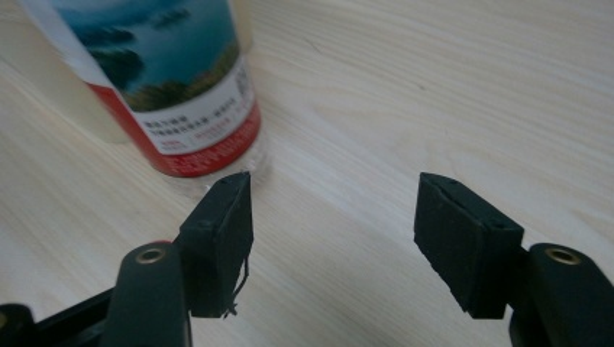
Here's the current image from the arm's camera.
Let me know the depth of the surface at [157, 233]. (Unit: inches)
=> Approx. 6.7 inches
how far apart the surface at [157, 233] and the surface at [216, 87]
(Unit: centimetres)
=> Approx. 9.7 centimetres
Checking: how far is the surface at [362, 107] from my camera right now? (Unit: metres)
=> Approx. 0.209 metres
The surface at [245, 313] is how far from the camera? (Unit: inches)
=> Approx. 5.8 inches
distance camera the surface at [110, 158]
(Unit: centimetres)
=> Approx. 19.6 centimetres
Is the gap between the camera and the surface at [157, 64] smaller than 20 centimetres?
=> Yes
